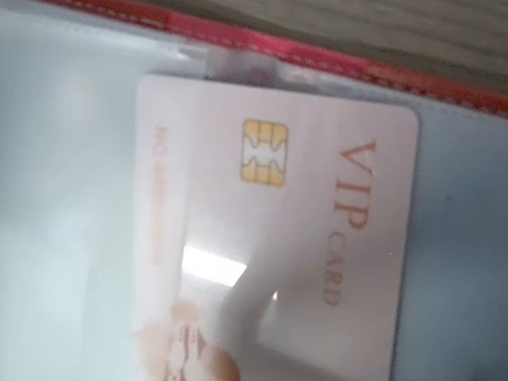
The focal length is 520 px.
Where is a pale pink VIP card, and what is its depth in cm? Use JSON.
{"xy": [302, 241], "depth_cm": 9.6}
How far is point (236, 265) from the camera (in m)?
0.101
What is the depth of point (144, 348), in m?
0.111
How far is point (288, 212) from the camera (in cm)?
9.6
